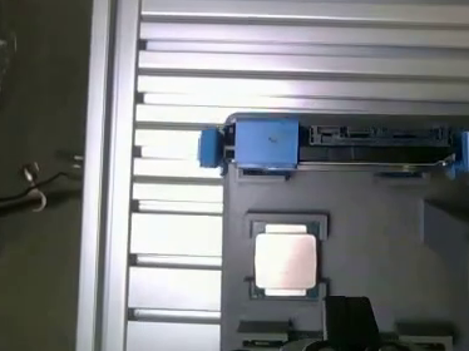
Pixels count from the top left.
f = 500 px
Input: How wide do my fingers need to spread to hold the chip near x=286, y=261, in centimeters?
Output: Looks like 4.1cm.
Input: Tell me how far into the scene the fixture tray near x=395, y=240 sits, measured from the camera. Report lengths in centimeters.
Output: 34.4cm.
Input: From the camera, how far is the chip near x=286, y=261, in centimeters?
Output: 33.3cm, roughly.
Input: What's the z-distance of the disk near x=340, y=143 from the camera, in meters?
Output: 0.203m.
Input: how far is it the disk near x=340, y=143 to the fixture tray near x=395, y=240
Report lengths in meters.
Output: Roughly 0.166m.
